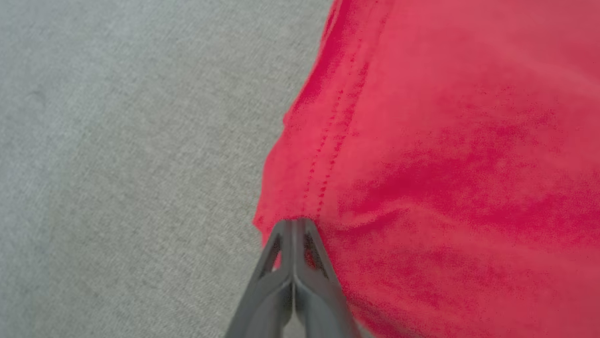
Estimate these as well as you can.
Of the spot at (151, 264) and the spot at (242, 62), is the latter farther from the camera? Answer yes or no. yes
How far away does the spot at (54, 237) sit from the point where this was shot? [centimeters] 16.8
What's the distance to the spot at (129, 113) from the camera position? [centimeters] 18.6
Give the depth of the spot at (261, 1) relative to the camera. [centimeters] 20.2
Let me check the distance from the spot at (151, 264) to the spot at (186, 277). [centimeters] 2.0
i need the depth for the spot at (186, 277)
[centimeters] 14.2
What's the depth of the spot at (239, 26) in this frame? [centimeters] 19.6
